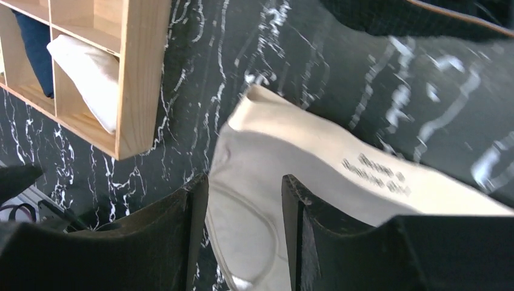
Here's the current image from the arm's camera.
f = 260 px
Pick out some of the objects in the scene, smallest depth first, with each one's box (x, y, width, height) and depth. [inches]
1. wooden compartment box: [0, 0, 171, 160]; 9.4 in
2. dark blue cloth: [12, 10, 41, 88]; 12.0 in

